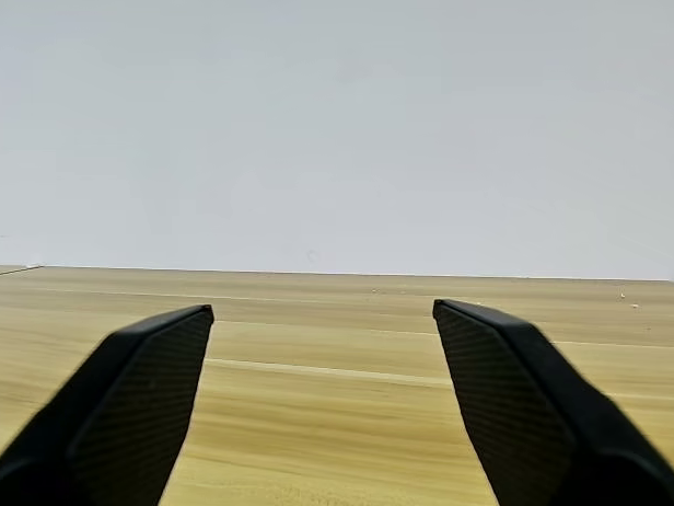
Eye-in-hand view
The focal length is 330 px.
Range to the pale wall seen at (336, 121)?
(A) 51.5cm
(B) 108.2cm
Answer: A
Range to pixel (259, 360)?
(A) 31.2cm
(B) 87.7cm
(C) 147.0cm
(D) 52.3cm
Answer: A
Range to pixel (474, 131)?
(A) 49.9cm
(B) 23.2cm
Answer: A
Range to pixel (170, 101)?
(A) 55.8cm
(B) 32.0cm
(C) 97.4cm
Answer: A
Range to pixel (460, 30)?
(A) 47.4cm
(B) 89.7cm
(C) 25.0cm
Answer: A
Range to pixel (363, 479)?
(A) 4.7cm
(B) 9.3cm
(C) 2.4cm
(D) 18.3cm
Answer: D
